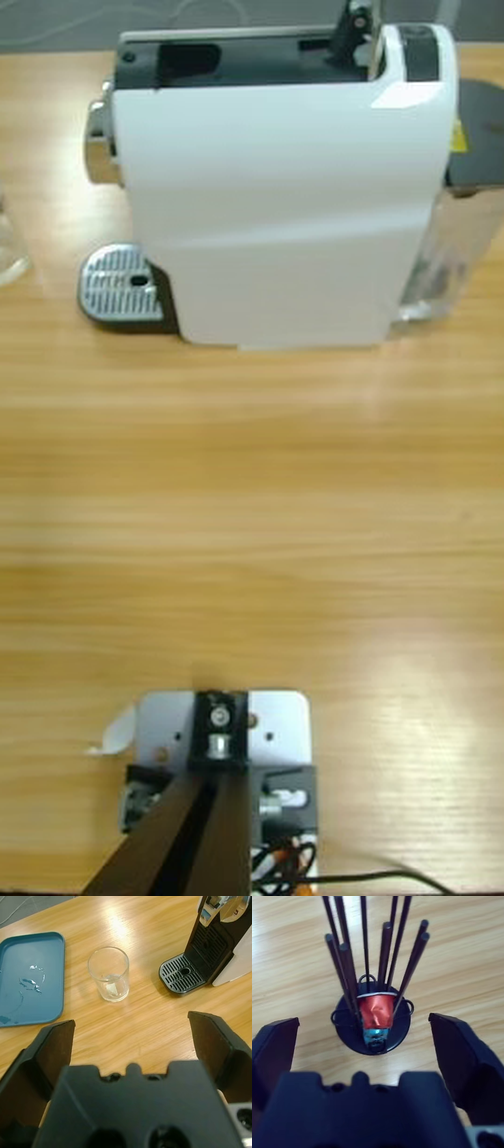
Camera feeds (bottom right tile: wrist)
Prompt: Give me the depth of the red capsule at (374, 1010). Use a full sentence.
Response: The distance from the camera to the red capsule at (374, 1010) comes out to 6.8 in.

Prompt: Measure the straight-line distance from the red capsule at (374, 1010) to the point at (286, 932). Use a full sentence.
Response: Going straight from the red capsule at (374, 1010) to the point at (286, 932) covers 9.7 in.

Prompt: Of the two, the point at (264, 1000) and the point at (467, 933), which is closest to the camera? Use a full sentence.
Response: Of the point at (467, 933) and the point at (264, 1000), the one nearer the lens is the point at (264, 1000).

Prompt: Quick one: depth of the point at (318, 1022)? Use a full sentence.
Response: The range from the camera to the point at (318, 1022) is 10.7 in.

Prompt: Distance of the point at (266, 985) from camera < 6 in?
Response: Nope

Prompt: Which of the point at (385, 1042) and the point at (472, 995) is at the greater distance from the camera? Use a full sentence.
Response: Comparing the point at (472, 995) and the point at (385, 1042), the more distant object is the point at (472, 995).

Prompt: What distance is the point at (286, 932) from the camera at? Use a full sentence.
Response: The z-distance from the camera to the point at (286, 932) is 12.1 in.

Prompt: Next, the distance between the point at (318, 1022) and the point at (385, 1042). Use a full sentence.
Response: A string stretched from the point at (318, 1022) to the point at (385, 1042) would measure 4.1 in.

